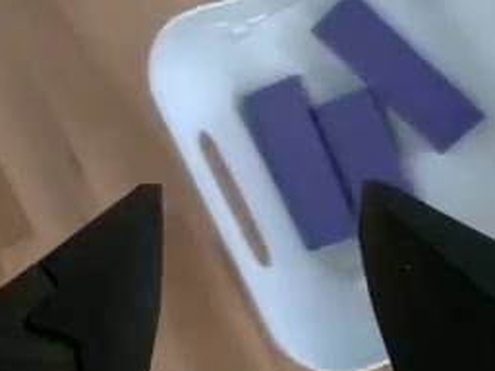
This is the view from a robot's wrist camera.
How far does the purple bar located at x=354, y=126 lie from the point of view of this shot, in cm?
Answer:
~27 cm
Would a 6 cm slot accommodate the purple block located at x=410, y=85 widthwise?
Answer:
yes
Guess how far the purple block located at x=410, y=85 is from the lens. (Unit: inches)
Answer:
~10 in
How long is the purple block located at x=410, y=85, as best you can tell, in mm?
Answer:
~75 mm
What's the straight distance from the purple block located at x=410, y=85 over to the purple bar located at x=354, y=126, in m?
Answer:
~0.03 m
